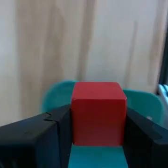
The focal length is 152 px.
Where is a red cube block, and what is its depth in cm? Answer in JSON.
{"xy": [98, 112], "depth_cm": 8.4}
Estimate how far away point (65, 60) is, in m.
0.22
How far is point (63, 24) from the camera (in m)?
0.21
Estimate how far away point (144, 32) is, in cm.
24.6
